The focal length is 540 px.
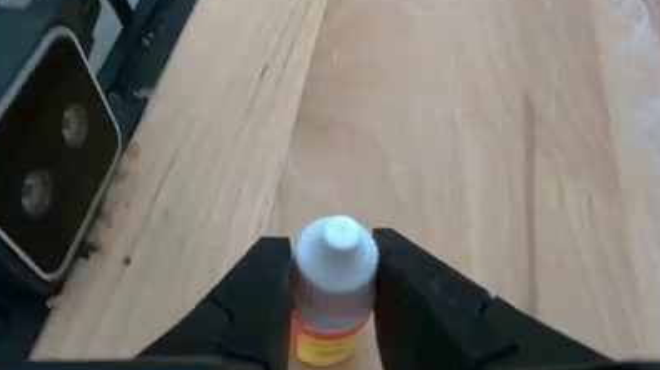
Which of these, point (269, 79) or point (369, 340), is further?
point (269, 79)

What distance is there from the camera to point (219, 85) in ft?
0.528

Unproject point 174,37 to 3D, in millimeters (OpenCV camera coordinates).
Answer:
(-51, -48, 171)

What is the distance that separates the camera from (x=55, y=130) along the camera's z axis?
103 millimetres

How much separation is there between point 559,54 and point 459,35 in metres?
0.033

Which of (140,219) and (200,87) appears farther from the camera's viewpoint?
(200,87)

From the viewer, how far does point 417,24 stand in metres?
0.186

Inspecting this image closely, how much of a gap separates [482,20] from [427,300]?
141mm

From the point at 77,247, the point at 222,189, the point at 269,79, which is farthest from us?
the point at 269,79

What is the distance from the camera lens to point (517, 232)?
14.6 cm

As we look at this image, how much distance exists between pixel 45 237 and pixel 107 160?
2.7 cm

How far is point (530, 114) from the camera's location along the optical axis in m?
0.169

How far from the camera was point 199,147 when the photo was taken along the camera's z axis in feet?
0.486

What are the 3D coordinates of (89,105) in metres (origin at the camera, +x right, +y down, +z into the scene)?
(-0.053, -0.017, 0.114)

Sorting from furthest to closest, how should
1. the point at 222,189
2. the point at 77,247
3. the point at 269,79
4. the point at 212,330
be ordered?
the point at 269,79 > the point at 222,189 > the point at 77,247 > the point at 212,330

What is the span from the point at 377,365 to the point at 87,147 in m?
0.081

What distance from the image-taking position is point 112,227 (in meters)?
0.132

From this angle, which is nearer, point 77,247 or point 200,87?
point 77,247

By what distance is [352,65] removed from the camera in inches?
6.76

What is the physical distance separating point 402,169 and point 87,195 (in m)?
0.083

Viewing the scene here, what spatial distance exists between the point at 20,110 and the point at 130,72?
72 millimetres

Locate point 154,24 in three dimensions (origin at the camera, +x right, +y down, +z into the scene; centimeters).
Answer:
(-5.9, -5.4, 17.4)

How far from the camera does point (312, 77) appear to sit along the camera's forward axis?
0.167 meters
